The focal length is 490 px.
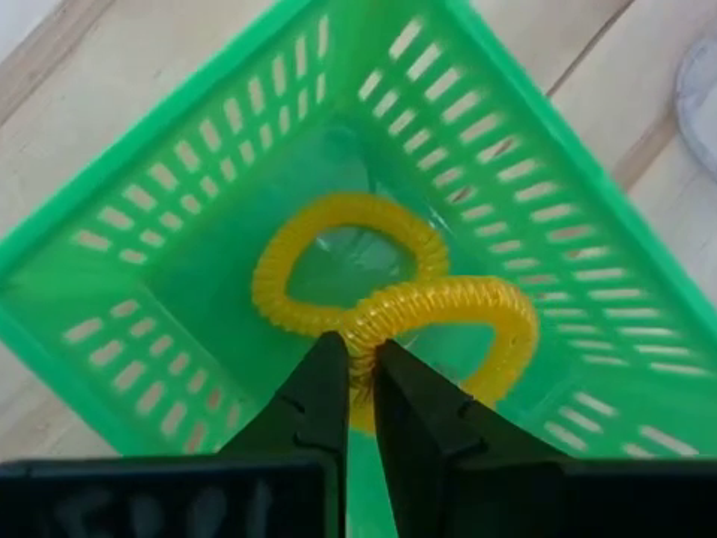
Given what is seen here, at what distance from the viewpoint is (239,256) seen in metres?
0.147

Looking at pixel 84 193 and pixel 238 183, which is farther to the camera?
pixel 238 183

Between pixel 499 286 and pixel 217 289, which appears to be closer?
pixel 499 286

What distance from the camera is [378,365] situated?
9.5 centimetres

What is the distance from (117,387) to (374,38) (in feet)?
0.332

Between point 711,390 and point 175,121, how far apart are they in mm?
145

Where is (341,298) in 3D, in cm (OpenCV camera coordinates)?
(-0.6, 0.9, 15.3)

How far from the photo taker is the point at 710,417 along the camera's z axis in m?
0.131

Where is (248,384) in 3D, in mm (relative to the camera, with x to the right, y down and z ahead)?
(-34, 36, 147)

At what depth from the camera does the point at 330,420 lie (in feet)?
0.223

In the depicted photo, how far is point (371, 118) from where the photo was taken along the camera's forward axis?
14.9cm

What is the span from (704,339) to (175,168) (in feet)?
0.429

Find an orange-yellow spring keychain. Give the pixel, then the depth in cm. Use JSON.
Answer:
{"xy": [466, 305], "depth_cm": 11.5}

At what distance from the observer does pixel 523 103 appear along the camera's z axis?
107mm

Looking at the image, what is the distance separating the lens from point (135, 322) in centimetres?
12.5

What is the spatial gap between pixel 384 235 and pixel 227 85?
7.2 centimetres

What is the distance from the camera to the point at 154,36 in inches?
5.60

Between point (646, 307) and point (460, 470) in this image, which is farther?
point (646, 307)
